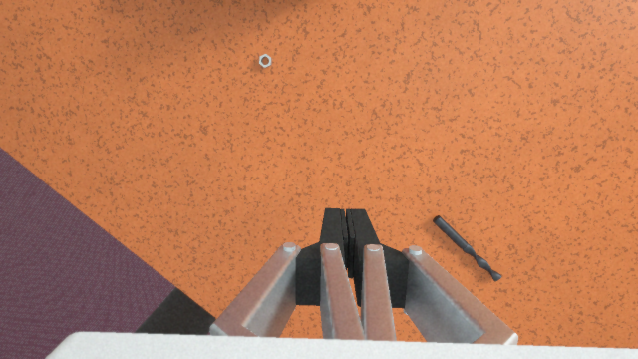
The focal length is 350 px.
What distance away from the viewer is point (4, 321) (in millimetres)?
1478

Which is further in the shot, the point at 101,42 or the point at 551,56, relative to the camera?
the point at 101,42

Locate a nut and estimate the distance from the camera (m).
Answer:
(261,61), 0.286 m

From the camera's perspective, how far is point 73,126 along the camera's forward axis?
1.031ft

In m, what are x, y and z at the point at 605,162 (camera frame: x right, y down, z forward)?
(0.238, -0.014, 0.287)

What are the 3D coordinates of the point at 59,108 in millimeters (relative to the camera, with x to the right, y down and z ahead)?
(-234, -64, 312)

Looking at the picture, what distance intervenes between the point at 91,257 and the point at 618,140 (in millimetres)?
1630

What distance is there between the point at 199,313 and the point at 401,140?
0.422 m

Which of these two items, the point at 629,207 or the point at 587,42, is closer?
the point at 587,42

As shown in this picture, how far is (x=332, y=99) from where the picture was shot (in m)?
0.293

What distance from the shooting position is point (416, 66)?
0.282 m

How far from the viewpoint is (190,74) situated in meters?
0.297

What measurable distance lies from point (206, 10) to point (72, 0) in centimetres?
11.6

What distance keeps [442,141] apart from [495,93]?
0.184ft

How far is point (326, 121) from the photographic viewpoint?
0.974 feet

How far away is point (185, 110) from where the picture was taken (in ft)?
0.996

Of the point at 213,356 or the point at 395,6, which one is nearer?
the point at 213,356

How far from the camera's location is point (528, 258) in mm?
310
